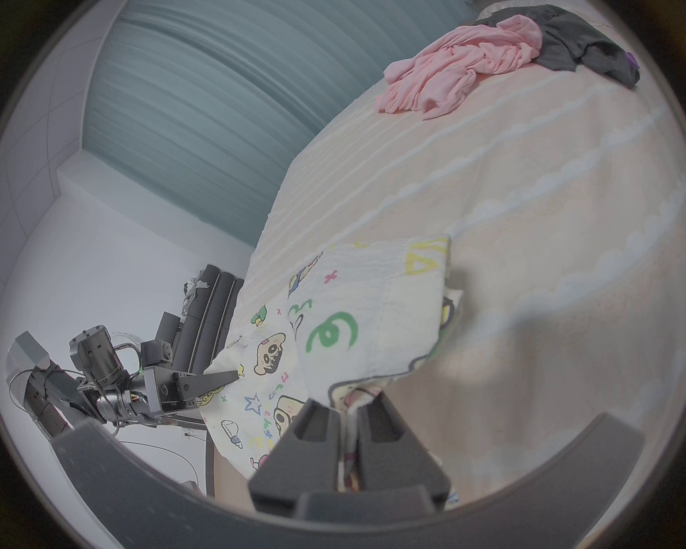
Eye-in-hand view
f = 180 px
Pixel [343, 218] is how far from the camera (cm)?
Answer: around 26.1cm
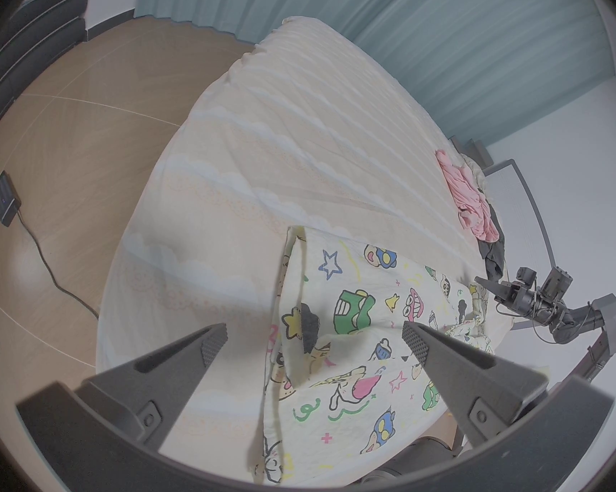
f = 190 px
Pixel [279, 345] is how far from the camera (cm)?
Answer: around 12.4cm
